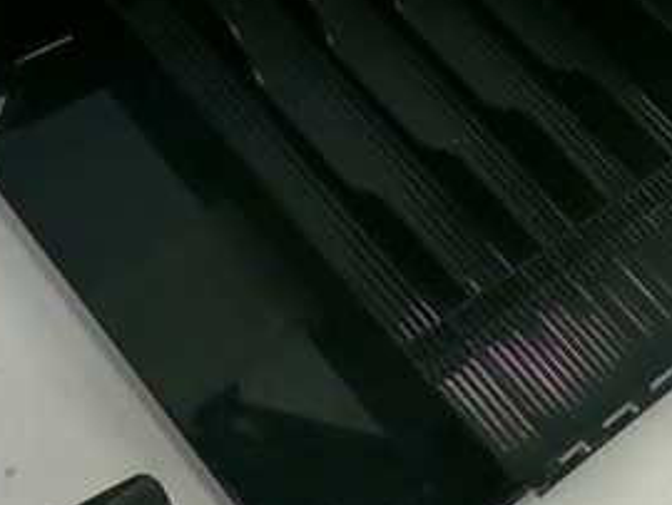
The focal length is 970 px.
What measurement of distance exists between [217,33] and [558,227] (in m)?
0.191

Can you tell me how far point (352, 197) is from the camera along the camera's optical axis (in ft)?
1.513

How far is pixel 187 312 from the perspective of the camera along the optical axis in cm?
44.3

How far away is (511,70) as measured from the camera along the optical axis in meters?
0.503

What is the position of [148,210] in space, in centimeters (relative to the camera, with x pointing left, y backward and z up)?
(8.4, -47.0, 1.8)

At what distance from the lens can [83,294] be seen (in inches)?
17.58

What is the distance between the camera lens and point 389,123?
0.487 meters

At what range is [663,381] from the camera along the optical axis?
0.377 meters

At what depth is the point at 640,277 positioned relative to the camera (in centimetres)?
44.7

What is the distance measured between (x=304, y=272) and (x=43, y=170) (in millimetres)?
130

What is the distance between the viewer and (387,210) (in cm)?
44.7

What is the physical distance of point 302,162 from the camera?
475mm

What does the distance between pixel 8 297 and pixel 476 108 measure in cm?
23.4

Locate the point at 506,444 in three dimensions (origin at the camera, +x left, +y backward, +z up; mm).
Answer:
(-72, -403, -81)

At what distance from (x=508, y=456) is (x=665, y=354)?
91 millimetres

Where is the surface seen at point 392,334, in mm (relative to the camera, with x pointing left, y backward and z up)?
(-25, -430, -36)

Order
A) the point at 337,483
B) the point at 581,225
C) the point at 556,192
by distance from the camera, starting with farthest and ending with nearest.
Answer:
1. the point at 556,192
2. the point at 581,225
3. the point at 337,483

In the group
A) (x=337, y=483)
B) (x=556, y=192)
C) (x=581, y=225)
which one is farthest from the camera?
(x=556, y=192)

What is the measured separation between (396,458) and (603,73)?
0.230 meters

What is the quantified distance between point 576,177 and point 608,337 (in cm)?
8.1

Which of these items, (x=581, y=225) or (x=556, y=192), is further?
(x=556, y=192)

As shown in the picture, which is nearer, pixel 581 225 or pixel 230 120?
pixel 581 225
